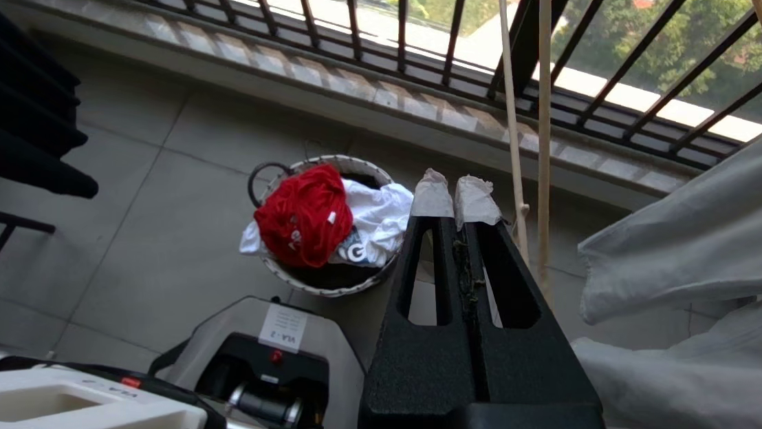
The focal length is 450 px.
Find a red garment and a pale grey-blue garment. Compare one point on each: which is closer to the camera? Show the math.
Red garment: pixel (303, 236), depth: about 104.6 cm
Pale grey-blue garment: pixel (737, 237), depth: about 57.7 cm
Comparison: 57.7 < 104.6
Closer: pale grey-blue garment
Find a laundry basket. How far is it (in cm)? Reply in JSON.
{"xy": [333, 281], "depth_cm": 114.9}
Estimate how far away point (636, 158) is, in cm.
124.7
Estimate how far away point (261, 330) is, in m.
1.153
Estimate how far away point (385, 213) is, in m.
1.120
